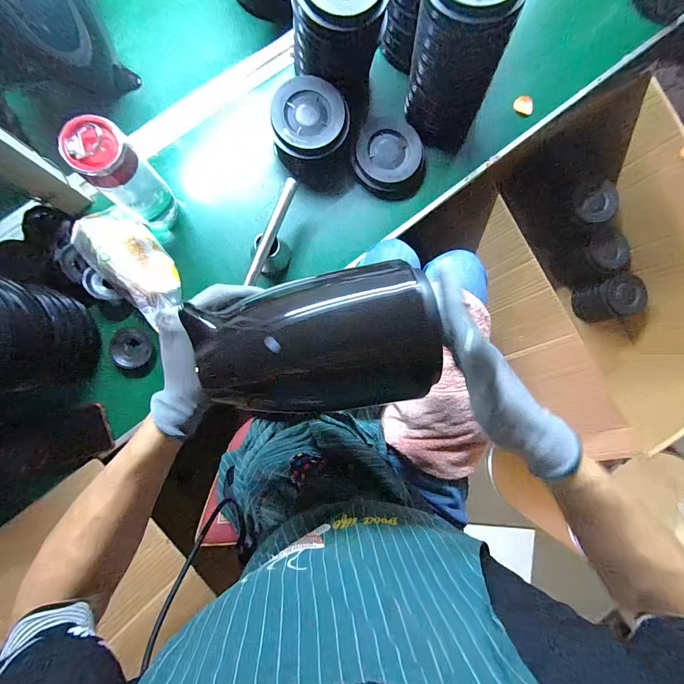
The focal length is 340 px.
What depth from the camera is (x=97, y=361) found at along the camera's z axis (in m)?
0.522

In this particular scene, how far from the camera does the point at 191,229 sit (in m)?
0.552

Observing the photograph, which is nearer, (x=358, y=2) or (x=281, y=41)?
(x=358, y=2)

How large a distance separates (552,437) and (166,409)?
1.096 ft

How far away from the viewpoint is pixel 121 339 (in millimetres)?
517

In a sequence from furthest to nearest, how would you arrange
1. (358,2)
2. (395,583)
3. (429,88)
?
(429,88) → (358,2) → (395,583)

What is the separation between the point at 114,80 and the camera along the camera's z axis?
1.724ft

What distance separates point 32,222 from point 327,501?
607 millimetres

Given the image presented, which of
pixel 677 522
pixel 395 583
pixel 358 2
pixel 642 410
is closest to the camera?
pixel 395 583

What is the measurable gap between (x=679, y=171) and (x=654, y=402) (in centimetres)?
62.3

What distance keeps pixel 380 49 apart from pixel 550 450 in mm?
662

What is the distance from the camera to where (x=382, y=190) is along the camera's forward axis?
0.567 meters

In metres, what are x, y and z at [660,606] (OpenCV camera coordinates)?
(0.261, 0.217, 0.277)

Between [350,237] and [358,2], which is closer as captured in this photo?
[358,2]

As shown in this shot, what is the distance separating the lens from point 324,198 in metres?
0.563

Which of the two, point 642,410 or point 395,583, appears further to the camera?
point 642,410

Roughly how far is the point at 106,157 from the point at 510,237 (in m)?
0.654

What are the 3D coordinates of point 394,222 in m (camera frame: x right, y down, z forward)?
(0.092, -0.206, 0.585)

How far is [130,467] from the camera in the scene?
11.73 inches

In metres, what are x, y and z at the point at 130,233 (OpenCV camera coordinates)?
(-0.318, -0.164, 0.509)

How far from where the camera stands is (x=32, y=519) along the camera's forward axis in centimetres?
49.5

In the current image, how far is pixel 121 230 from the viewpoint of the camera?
50.6 centimetres

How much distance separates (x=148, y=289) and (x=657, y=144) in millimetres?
1055
